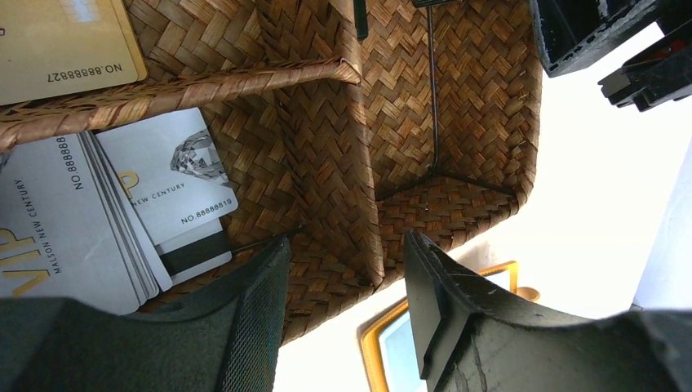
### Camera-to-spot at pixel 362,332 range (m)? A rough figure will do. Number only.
0.28

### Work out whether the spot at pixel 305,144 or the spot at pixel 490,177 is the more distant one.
spot at pixel 490,177

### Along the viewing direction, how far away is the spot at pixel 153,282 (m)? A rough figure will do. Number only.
0.16

